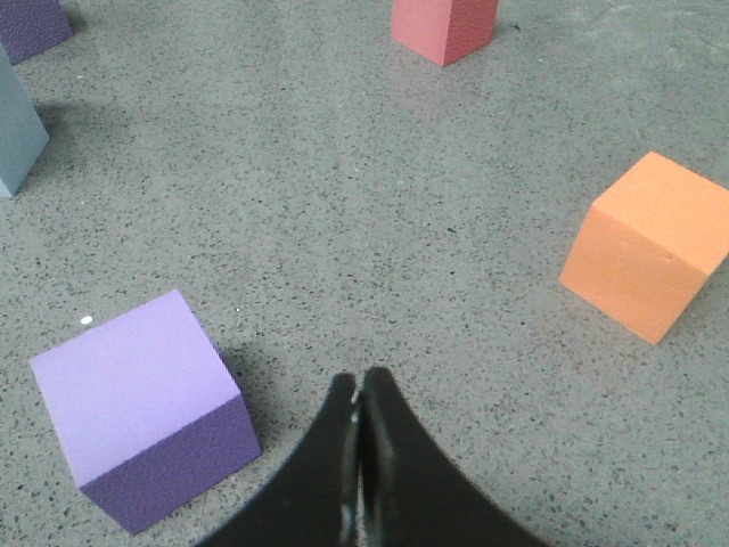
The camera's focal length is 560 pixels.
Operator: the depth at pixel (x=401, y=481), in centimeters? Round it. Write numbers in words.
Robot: eight centimetres
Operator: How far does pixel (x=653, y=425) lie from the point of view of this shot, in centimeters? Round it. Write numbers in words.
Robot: twenty-seven centimetres
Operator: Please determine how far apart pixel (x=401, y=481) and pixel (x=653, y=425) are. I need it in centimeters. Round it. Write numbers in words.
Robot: twenty-four centimetres
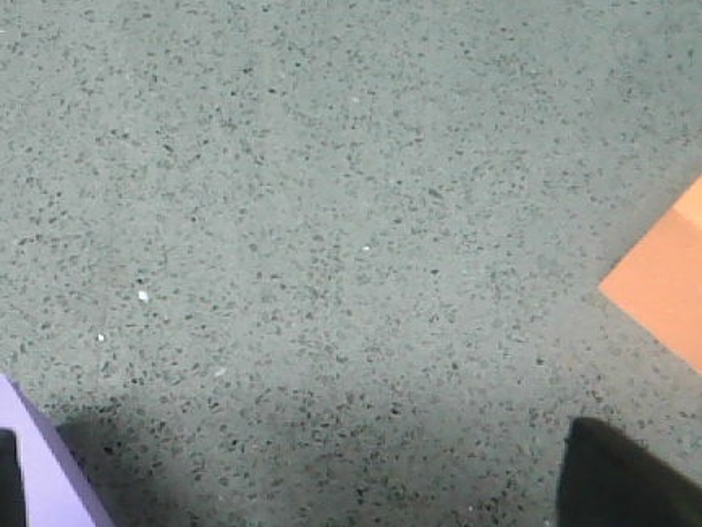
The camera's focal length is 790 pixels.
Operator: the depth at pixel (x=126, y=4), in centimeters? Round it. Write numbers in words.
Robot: thirty-four centimetres
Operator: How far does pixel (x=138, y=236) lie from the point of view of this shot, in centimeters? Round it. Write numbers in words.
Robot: twenty-nine centimetres
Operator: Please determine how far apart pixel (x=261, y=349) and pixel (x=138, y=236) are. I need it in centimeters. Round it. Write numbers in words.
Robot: six centimetres
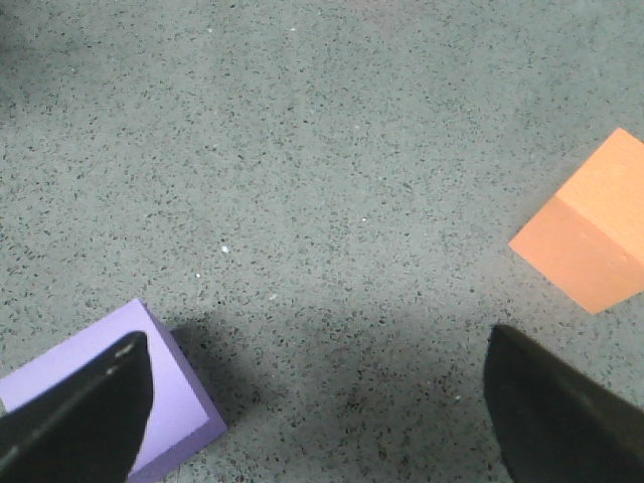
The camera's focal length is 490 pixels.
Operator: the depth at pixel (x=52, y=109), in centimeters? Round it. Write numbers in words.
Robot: thirty-two centimetres
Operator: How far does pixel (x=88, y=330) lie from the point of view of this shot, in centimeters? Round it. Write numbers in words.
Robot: twenty centimetres
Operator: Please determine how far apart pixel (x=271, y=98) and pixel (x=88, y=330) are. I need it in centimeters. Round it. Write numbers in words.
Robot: nineteen centimetres
